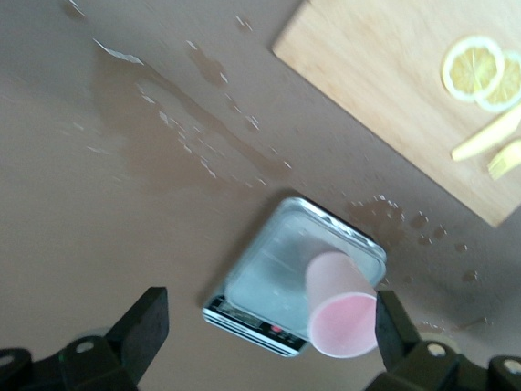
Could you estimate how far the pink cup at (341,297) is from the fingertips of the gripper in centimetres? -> approximately 15.9 centimetres
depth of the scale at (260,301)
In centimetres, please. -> approximately 41.1 centimetres
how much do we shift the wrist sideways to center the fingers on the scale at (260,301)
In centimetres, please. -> left by 3.0 centimetres
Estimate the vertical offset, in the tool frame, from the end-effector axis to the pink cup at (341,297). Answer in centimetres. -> down by 5.6 centimetres
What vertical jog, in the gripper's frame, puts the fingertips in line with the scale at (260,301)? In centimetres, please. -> down by 10.6 centimetres
